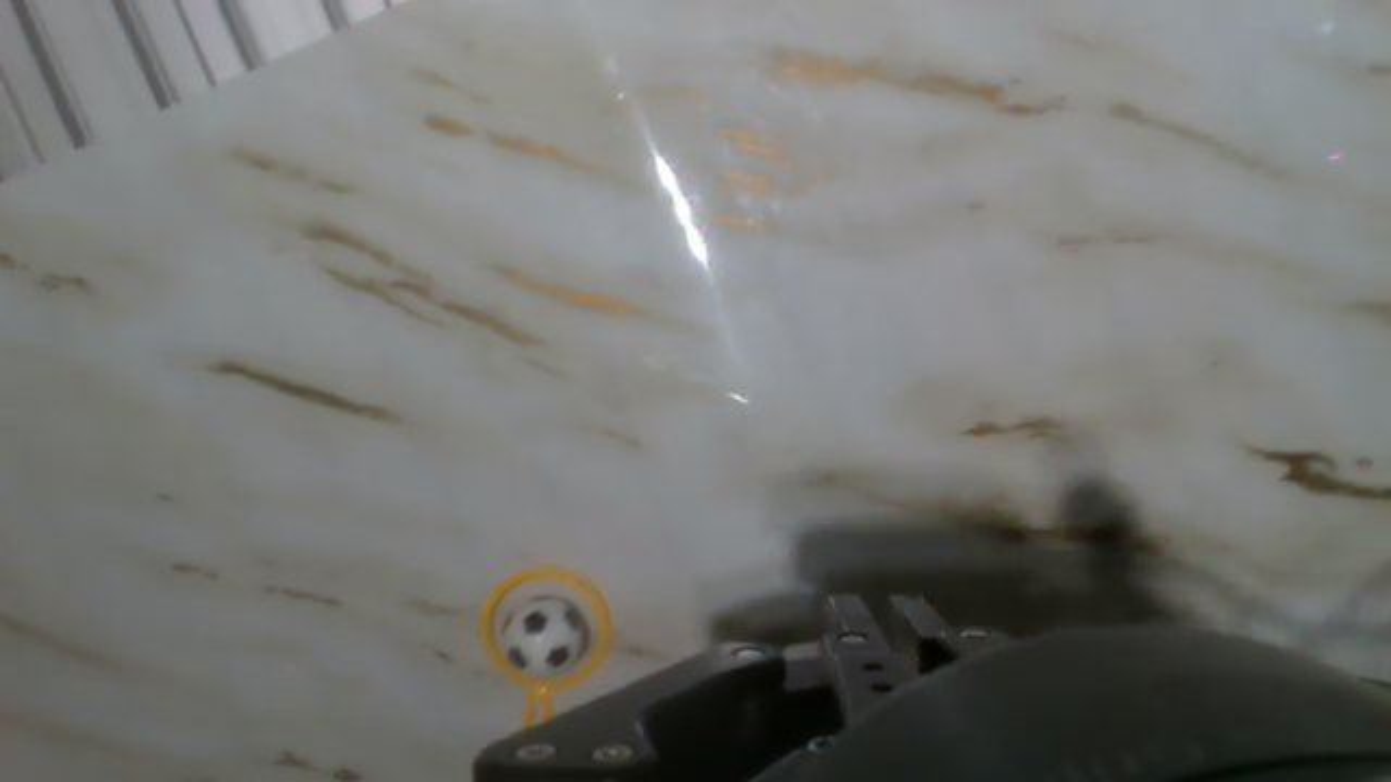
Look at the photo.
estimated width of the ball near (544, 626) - 3.8 cm
